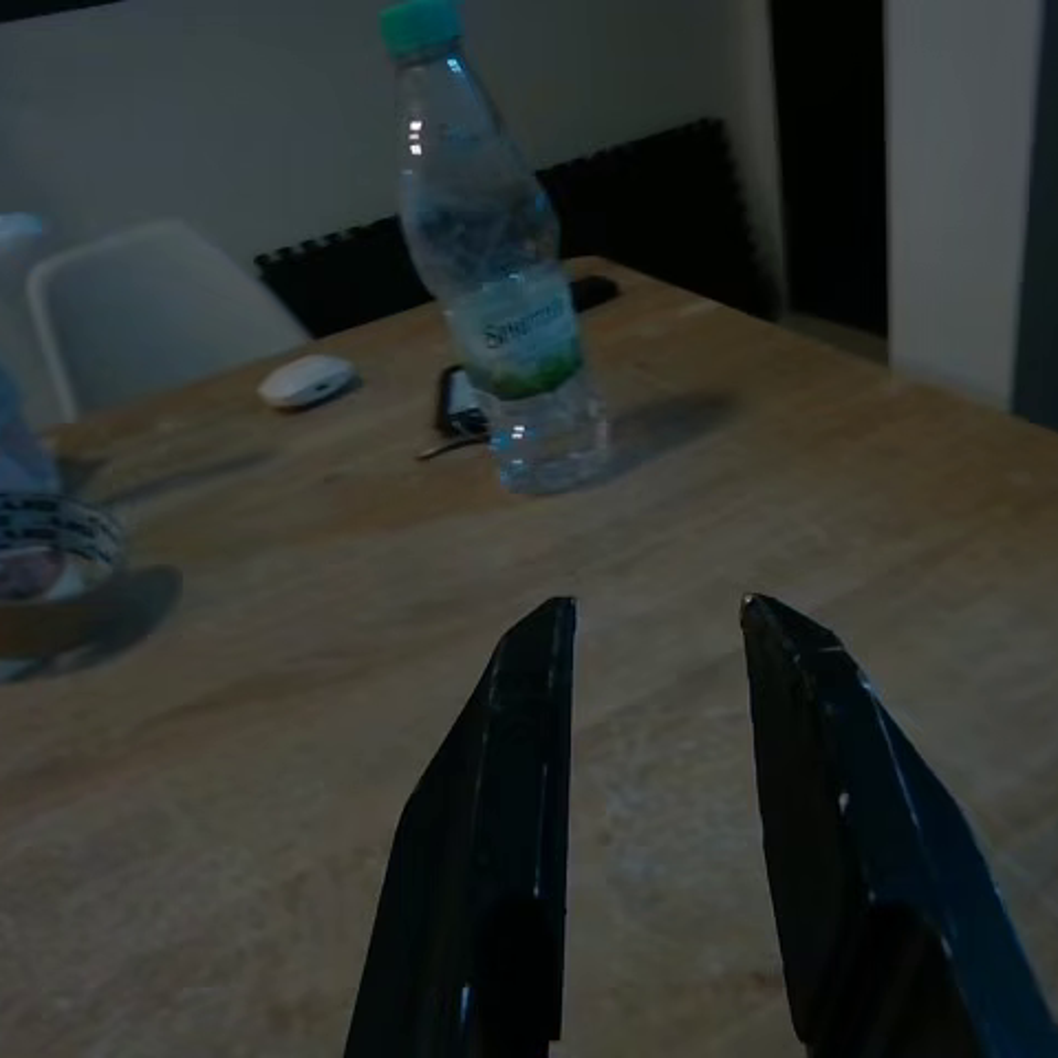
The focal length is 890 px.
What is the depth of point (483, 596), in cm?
39.5
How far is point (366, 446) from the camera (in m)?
0.557
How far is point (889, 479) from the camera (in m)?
0.417
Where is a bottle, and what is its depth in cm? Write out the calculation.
Position in the image: (477, 210)
Edges: (420, 271), (555, 217)
Span in pixels = sqrt((555 - 420)**2 + (271 - 217)**2) = 145 px
Actual span ~ 6.6 cm
Depth = focal length * actual span / span in pixels = 890 * 6.6 / 145 = 40.5 cm
